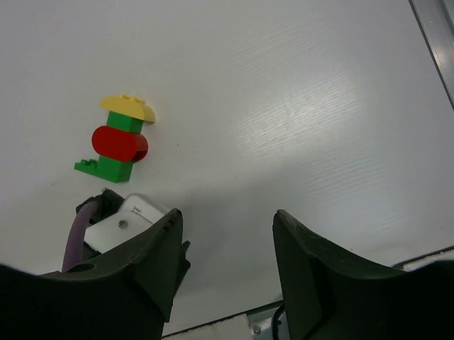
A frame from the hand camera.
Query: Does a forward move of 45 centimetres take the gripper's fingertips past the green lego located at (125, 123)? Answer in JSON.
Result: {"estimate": true}
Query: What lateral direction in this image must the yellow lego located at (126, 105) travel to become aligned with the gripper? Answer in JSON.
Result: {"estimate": "right"}
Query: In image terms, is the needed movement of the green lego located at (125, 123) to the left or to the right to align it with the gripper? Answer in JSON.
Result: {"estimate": "right"}
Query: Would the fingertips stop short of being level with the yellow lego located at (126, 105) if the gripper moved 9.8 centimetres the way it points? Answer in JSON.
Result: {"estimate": true}
